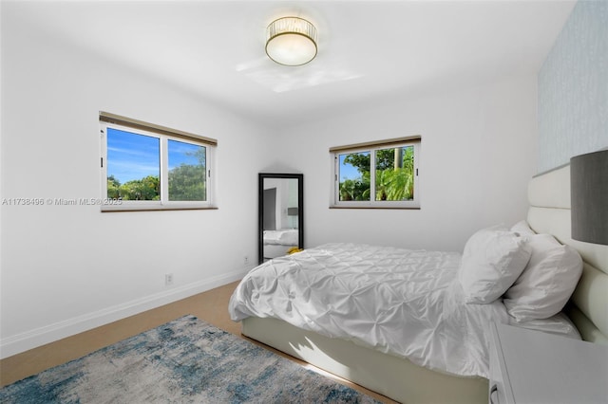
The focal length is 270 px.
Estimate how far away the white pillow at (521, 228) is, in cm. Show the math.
Edges: (518, 221), (530, 236)
True size ≈ 14.6 cm
Size in the image = sqrt((530 - 518)^2 + (236 - 221)^2) = 19 px
Distance from the camera = focal length * true size / size in the image = 270 * 14.6 / 19 = 207.5 cm
